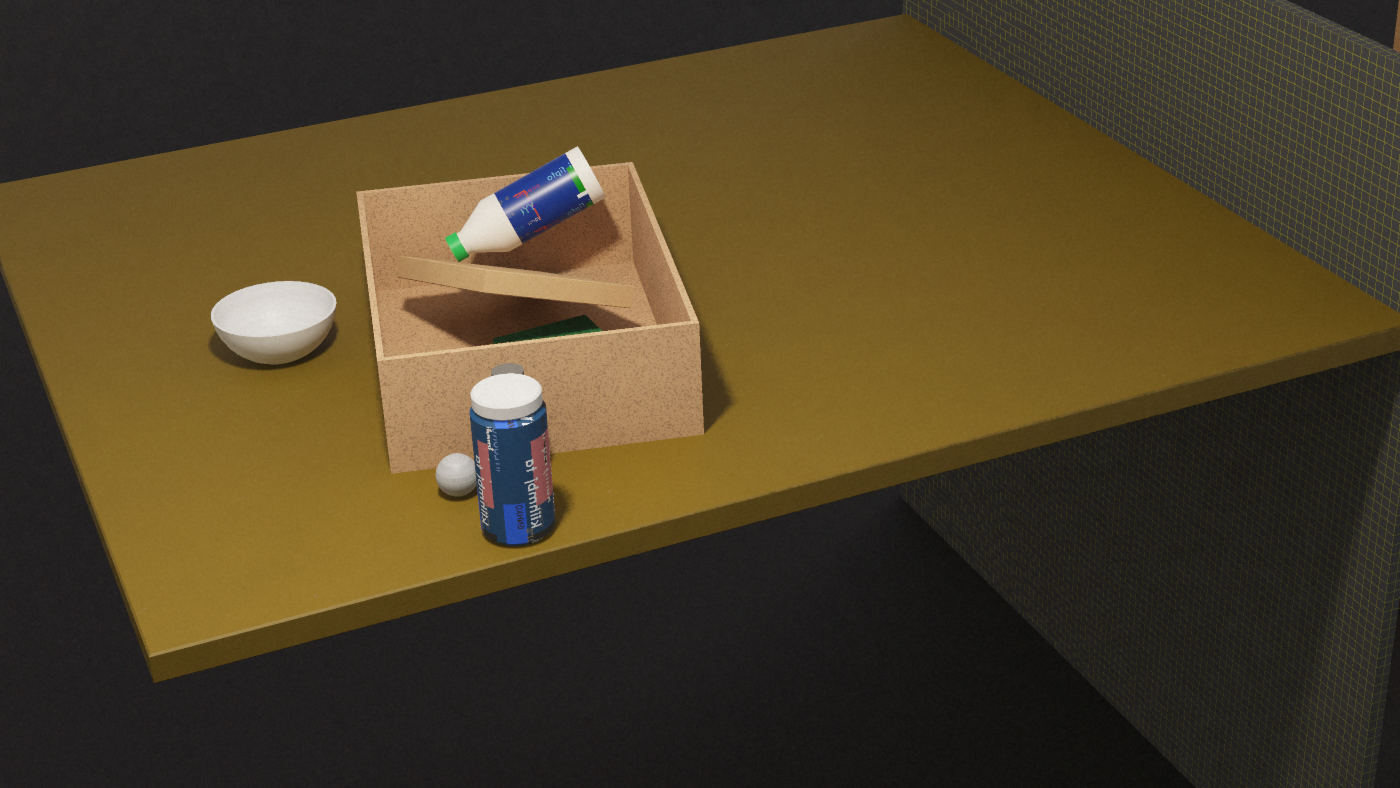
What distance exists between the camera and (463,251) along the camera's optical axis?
2.333 meters

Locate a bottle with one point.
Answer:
(528,207)

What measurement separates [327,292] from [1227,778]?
1.318m

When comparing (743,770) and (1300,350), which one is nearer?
(1300,350)

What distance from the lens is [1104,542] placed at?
9.766 ft

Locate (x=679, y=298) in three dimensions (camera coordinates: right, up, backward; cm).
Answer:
(-2.0, 9.2, -213.2)

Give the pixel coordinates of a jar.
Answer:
(512, 459)

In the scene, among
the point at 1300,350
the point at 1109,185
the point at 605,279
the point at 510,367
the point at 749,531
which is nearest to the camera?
the point at 510,367

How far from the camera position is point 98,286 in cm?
246.9

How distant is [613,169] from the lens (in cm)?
240.7

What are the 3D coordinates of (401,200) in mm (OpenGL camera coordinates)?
(-321, 208, -2379)

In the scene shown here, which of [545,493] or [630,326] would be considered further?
[630,326]

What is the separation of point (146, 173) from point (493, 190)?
589 millimetres

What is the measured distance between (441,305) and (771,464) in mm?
495

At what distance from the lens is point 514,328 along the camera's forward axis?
2.332 metres

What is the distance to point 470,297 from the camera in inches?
94.52

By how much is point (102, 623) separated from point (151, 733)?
1.007ft

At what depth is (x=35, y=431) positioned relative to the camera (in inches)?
152.11

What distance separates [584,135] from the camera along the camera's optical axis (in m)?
2.805
